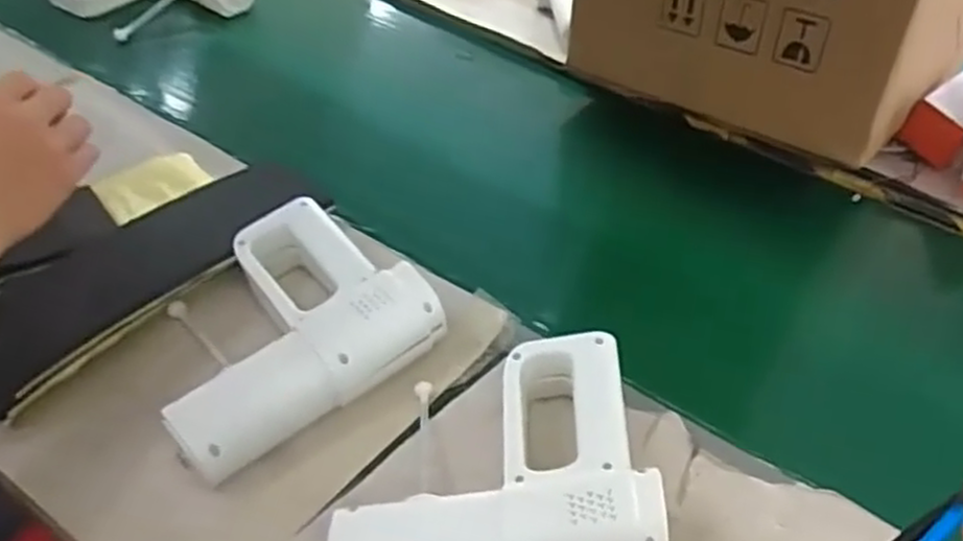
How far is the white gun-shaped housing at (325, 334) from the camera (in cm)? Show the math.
Endpoints: (165, 428), (418, 269)
True span: about 23.3 cm
Span in pixels = sqrt((418 - 165)^2 + (428 - 269)^2) = 299 px
Focal length: about 770 px
Depth = focal length * true span / span in pixels = 770 * 23.3 / 299 = 60.0 cm
